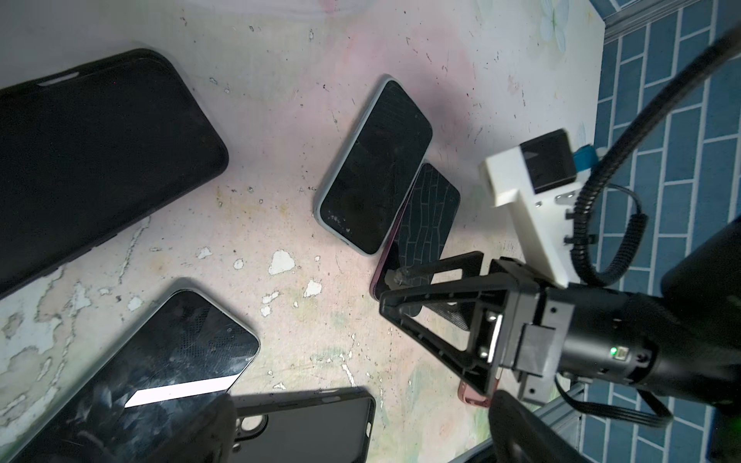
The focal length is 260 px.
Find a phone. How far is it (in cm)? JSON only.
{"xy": [361, 196], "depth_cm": 23.4}
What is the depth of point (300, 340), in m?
0.224
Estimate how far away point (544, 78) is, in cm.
40.7
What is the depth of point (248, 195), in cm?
19.4
